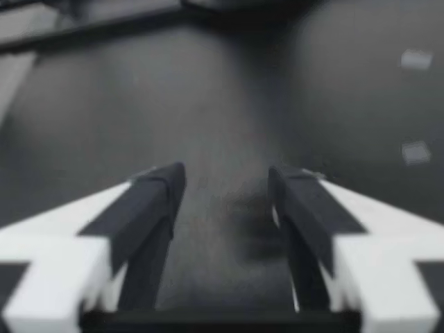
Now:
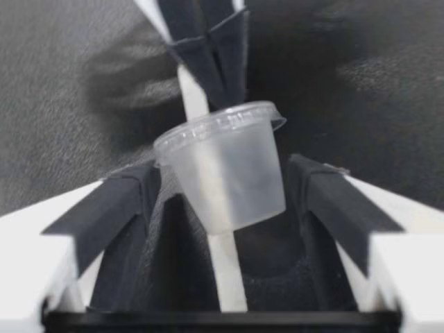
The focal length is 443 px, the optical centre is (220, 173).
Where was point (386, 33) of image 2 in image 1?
[380, 191]
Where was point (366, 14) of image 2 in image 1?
[371, 182]
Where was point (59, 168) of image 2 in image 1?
[209, 235]
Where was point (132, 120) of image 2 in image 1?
[250, 217]
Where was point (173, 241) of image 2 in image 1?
[268, 272]
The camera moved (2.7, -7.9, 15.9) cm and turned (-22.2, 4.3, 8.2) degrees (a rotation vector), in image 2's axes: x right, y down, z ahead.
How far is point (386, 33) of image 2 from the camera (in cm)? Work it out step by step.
Match in image 1: (380, 191)
Lens distortion: small
With the camera's turn undone = (380, 191) rotated by (22.2, -4.3, -8.2) degrees = (341, -7)
Parallax in x = 341 - 386 = -45 px
Pixels from centre = 341 - 220 = 121 px
Depth = (focal length * move right - pixels from centre * move ahead) / parallax = (443 * 2.7 - 121 * 15.9) / (-45) = (1196.1 - 1923.9) / (-45) = -727.8 / (-45) = 16.2 cm
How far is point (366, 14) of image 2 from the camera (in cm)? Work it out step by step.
Match in image 1: (371, 182)
Lens distortion: small
With the camera's turn undone = (371, 182) rotated by (22.2, -4.3, -8.2) degrees = (332, -16)
Parallax in x = 332 - 366 = -34 px
Pixels from centre = 332 - 220 = 112 px
Depth = (focal length * move right - pixels from centre * move ahead) / parallax = (443 * 2.7 - 112 * 15.9) / (-34) = (1196.1 - 1780.8) / (-34) = -584.7 / (-34) = 17.2 cm
